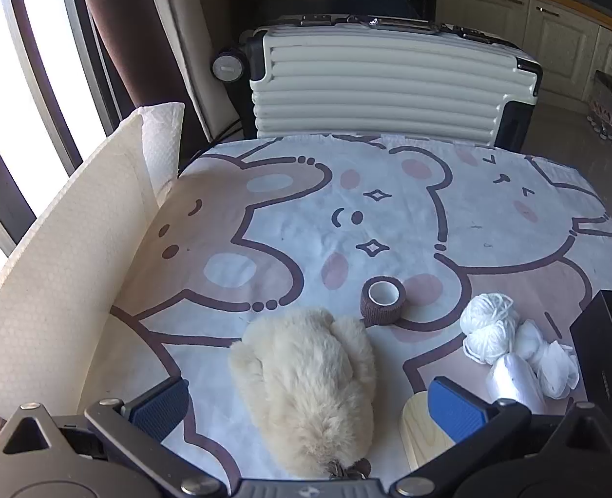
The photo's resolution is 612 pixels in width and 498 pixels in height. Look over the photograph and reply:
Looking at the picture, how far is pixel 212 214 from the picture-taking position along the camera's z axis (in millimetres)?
490

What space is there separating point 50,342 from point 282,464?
0.244 m

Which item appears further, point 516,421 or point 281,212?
point 281,212

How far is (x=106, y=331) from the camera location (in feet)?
1.238

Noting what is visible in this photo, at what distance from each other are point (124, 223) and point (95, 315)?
0.400 ft

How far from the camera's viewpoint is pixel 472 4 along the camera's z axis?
40.24 inches

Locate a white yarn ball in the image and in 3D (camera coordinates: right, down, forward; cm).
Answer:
[490, 327], at (16.8, 6.7, 29.2)

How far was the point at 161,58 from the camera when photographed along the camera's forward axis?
0.469m

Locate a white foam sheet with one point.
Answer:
(61, 281)

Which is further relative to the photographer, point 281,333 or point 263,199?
point 263,199

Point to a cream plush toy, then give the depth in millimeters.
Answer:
(309,388), 235 millimeters

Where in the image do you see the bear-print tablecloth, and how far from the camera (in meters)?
[407, 212], 0.463 meters

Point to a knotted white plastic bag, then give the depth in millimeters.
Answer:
(548, 364), 264 millimeters

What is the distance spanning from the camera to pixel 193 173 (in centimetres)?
57.0

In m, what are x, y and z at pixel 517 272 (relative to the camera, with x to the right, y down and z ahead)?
(0.255, 0.022, 0.384)

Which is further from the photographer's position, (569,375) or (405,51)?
(405,51)

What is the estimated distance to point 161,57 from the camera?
46.7 cm

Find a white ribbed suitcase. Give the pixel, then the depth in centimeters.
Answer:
[382,86], 53.4 centimeters

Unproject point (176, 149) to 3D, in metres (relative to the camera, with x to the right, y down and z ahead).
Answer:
(-0.201, -0.160, 0.529)

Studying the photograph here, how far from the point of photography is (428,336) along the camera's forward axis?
0.333 m

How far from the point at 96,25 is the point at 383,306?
0.539 meters

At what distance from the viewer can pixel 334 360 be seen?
0.251m

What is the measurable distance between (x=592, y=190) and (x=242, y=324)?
638 mm
